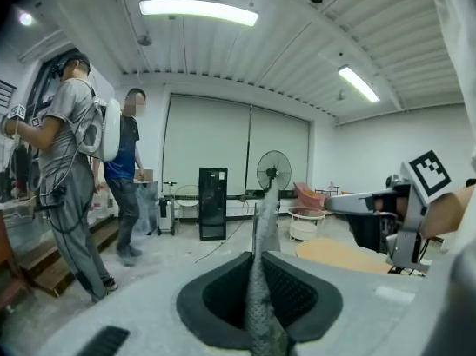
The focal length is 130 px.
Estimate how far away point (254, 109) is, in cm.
289.5
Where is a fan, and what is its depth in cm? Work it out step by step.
Location: (273, 167)
Edges: (257, 170), (291, 170)
Span in the image = 291 - 257 = 34 px
Physical span ≈ 67.8 cm
Depth = focal length · physical span / span in the image = 130 · 67.8 / 34 = 259.2 cm
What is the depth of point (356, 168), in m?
3.16
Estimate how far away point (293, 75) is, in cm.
205.7
